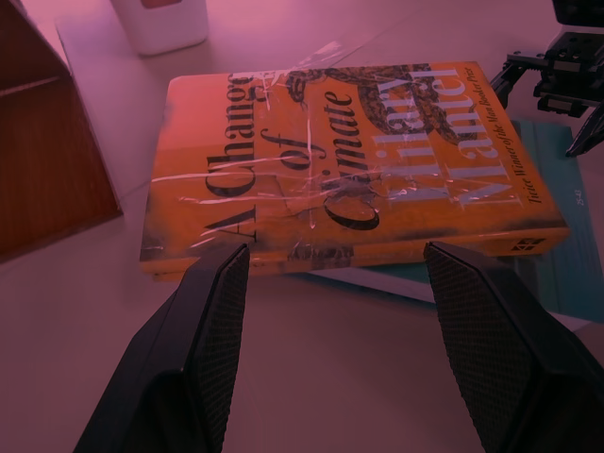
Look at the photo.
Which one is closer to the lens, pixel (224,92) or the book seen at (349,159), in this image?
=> book seen at (349,159)
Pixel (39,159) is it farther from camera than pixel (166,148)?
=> Yes
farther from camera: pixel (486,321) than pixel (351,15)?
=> No
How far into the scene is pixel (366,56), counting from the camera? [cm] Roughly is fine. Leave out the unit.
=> 42
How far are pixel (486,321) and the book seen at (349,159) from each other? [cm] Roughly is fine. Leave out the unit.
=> 19
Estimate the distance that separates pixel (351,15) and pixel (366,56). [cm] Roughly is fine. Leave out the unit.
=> 9
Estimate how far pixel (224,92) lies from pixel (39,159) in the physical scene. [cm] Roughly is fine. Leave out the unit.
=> 18
